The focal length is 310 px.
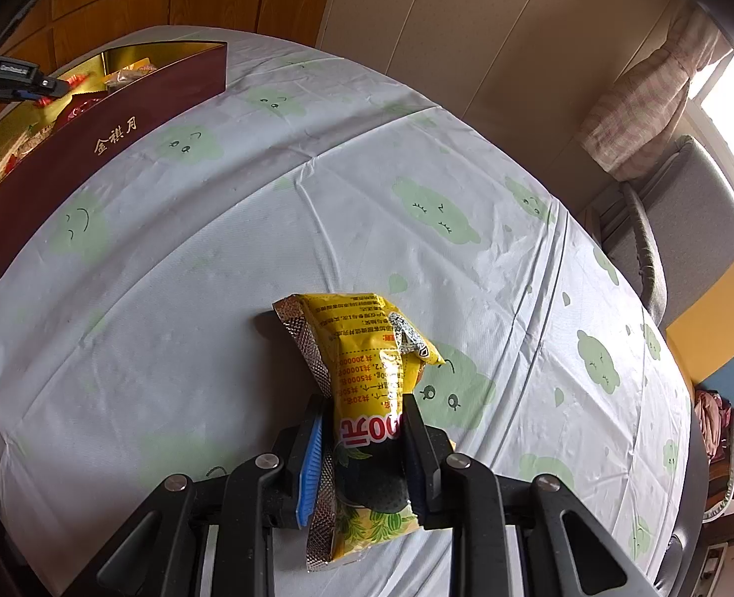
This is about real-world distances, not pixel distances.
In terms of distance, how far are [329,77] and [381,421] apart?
357 mm

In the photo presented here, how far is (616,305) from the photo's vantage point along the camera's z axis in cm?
24.6

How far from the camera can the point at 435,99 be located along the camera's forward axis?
105.5cm

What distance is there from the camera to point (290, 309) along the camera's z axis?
0.13m

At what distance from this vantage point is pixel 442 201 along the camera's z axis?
21.6 centimetres

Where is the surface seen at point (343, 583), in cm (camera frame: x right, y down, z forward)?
(-0.9, 11.9, 8.6)

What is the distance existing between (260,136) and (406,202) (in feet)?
0.40

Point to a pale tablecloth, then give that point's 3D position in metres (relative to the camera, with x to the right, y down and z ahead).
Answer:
(219,273), at (-0.072, -0.013, 0.138)

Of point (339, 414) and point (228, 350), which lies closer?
point (339, 414)

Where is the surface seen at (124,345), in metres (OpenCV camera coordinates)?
(-0.110, 0.019, 0.106)

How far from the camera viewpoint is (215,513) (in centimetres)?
5.8

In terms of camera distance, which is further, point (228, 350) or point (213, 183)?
point (213, 183)

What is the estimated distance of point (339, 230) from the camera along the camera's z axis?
172 millimetres

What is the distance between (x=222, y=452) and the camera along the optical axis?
101 mm

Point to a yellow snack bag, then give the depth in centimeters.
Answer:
(368, 367), 10.8 centimeters

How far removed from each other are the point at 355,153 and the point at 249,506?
0.738ft

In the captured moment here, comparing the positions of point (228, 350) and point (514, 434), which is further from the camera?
point (514, 434)

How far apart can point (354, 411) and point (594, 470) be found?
19.8 centimetres

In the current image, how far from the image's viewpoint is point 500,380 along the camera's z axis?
6.29 inches
